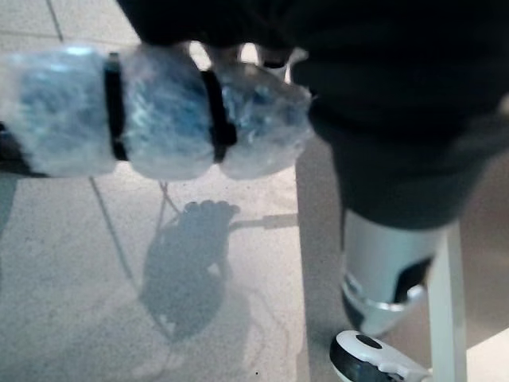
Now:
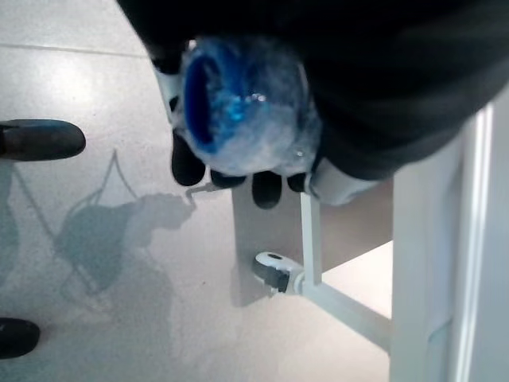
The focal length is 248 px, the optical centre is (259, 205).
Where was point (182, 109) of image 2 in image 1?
on the gripper
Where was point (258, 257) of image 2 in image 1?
[340, 339]
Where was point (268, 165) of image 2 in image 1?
moved
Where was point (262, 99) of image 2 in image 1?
moved
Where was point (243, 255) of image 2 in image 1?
[315, 331]
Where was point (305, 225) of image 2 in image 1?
[437, 297]
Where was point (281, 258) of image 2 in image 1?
[379, 345]
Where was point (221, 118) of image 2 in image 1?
moved
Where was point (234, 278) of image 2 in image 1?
[301, 367]
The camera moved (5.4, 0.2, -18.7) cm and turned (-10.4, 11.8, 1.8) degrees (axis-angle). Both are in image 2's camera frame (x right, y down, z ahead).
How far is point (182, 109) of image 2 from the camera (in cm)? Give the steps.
In image 1: it moves with the camera, so can't triangulate
Depth ~ 8.2 cm
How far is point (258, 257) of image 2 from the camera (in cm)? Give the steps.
In image 1: (340, 339)
Lens distortion: small
Without the rotation = (340, 339) rotated by (10.4, -11.8, -1.8) degrees = (285, 280)
Parallax in x = 285 - 258 = 27 px
Pixels from centre = 285 - 259 = 26 px
Depth = (focal length * move right - pixels from centre * move ahead) / parallax = (248 * 5.4 - 26 * (-18.7)) / 27 = (1339.2 - (-486.2)) / 27 = 1825.4 / 27 = 67.6 cm
